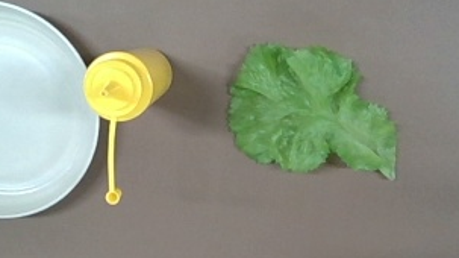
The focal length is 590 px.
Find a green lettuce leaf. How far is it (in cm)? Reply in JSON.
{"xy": [297, 111], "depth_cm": 52.6}
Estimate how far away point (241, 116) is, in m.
0.536
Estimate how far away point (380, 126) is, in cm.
52.8
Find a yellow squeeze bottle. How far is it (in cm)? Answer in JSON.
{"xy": [121, 81], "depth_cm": 38.8}
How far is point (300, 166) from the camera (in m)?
0.529
